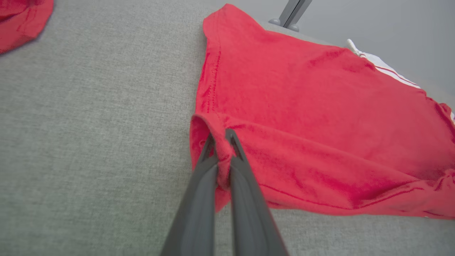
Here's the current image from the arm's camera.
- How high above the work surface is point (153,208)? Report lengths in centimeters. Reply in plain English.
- Its height is 0.0cm.
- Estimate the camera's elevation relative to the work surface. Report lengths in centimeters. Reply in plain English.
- The camera is at 13.0cm.
